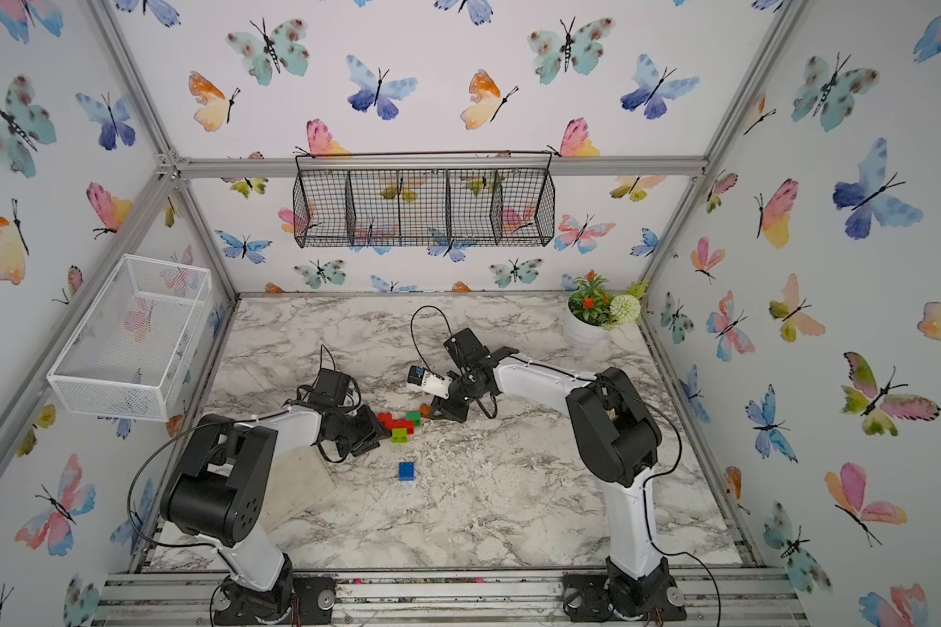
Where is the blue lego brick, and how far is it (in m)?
(407, 470), 0.890 m
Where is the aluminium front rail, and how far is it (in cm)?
(122, 602), 76.4 cm
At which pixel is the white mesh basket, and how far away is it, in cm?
(139, 338), 88.5 cm
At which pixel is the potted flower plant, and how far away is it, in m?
(590, 314), 1.007 m
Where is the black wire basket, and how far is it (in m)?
(368, 197), 0.992 m
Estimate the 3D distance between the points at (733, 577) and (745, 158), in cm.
85.9
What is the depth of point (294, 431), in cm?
61.8
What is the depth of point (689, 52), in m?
0.805
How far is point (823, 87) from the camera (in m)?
0.703
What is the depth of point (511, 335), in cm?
114.4
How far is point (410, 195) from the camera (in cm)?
99.1
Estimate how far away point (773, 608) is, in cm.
74.8
